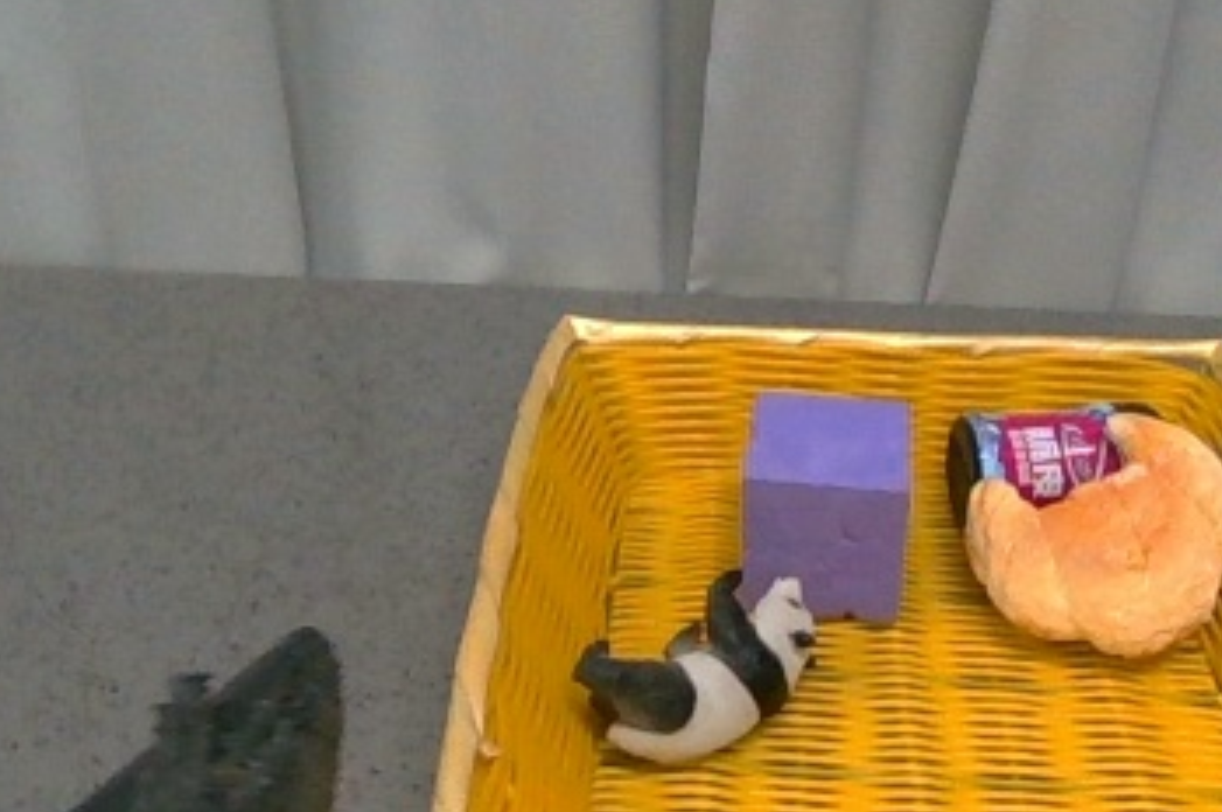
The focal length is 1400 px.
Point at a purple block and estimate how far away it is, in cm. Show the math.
Location: (831, 456)
Endpoints: (743, 501), (907, 511)
Apparent span = sqrt((907 - 743)**2 + (511 - 501)**2) = 164 px
True span ~ 5.6 cm
Distance from the camera = focal length * true span / apparent span = 1400 * 5.6 / 164 = 47.8 cm
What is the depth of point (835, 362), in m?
0.572
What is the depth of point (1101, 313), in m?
0.734
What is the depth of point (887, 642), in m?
0.499
